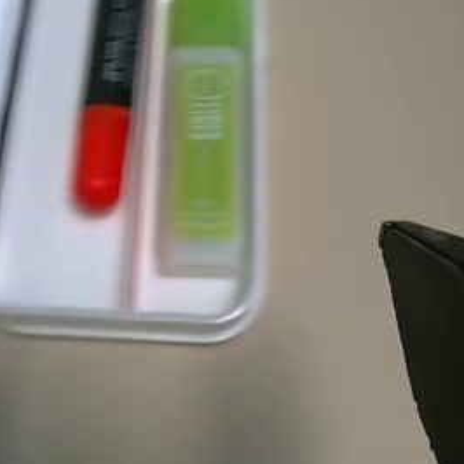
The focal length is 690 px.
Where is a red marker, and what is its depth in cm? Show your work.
Position in the image: (107, 110)
Opposite edges: (91, 57), (134, 64)
Span in the image = √((134 - 91)² + (64 - 57)²) = 44 px
Actual span ≈ 1.5 cm
Distance from the camera = focal length × actual span / span in the image = 690 × 1.5 / 44 = 23.5 cm
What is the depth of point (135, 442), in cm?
18.8
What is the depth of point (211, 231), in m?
0.211
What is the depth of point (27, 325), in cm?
20.4
